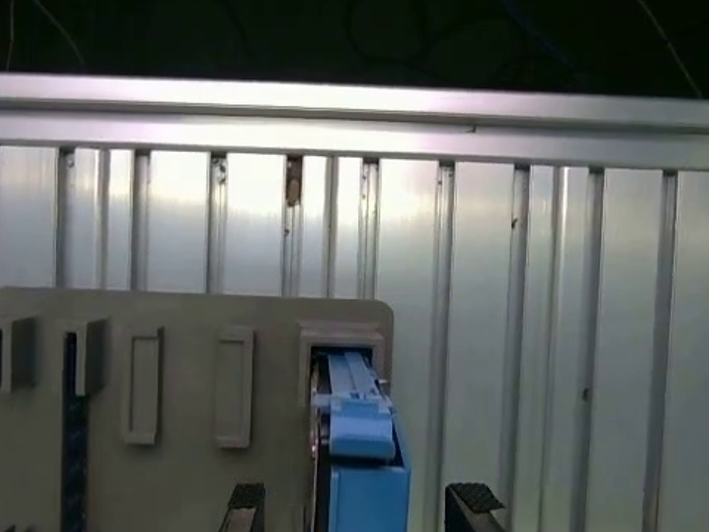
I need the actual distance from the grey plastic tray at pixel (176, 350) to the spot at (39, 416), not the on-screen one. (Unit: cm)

8.0

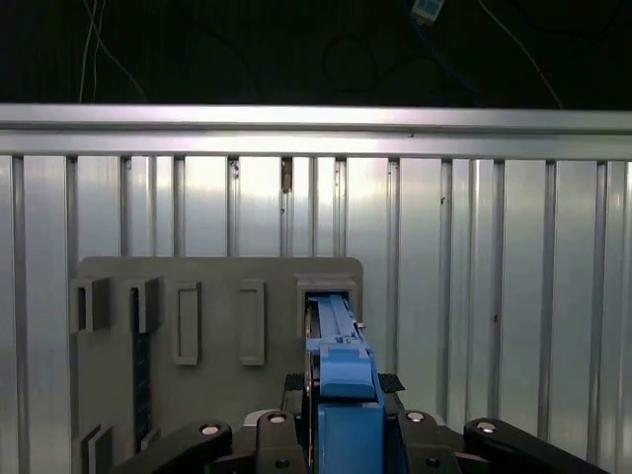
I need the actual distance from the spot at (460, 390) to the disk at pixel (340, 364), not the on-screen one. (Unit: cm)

21.0

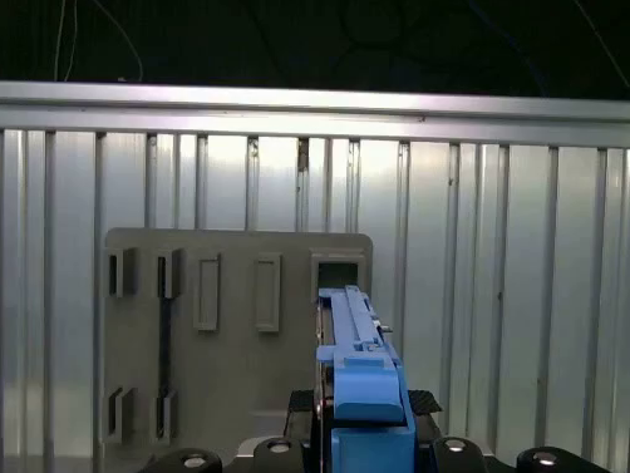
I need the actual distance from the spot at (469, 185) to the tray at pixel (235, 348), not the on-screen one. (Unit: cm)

22.5

